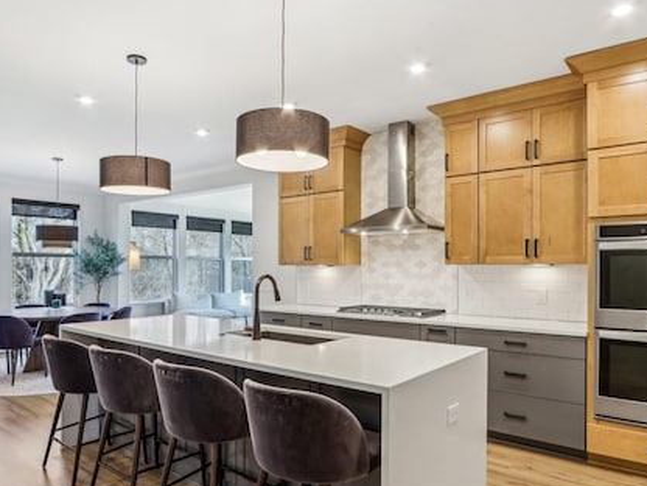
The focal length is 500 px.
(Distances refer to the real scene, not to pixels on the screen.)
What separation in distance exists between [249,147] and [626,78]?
8.38ft

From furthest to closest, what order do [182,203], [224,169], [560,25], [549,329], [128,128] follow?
[182,203], [224,169], [128,128], [549,329], [560,25]

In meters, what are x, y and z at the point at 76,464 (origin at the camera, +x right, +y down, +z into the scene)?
(-1.49, 1.34, 2.92)

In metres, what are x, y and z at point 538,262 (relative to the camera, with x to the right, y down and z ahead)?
(1.66, 0.15, 3.92)

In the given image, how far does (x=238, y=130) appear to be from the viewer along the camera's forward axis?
253 centimetres

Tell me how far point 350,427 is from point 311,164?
1556 millimetres

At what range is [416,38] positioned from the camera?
3.14 m

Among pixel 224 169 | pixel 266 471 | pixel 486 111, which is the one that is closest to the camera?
pixel 266 471

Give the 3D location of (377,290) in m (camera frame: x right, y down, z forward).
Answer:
(0.55, 0.49, 5.17)

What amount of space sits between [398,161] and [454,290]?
1.31 metres

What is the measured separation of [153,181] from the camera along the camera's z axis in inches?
133

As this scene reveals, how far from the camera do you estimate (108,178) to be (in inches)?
131

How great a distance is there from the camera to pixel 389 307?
488cm

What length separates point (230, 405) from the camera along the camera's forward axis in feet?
7.00

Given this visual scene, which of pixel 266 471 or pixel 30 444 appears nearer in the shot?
pixel 266 471

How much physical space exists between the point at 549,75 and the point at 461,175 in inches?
38.7

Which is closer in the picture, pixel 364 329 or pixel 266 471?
pixel 266 471

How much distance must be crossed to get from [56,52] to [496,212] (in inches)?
134

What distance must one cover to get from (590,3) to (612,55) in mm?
697

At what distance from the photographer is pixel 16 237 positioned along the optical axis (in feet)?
25.2

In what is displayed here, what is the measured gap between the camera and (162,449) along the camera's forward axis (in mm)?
3236

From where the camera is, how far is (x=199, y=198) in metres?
8.65

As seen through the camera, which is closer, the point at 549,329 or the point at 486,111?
the point at 549,329
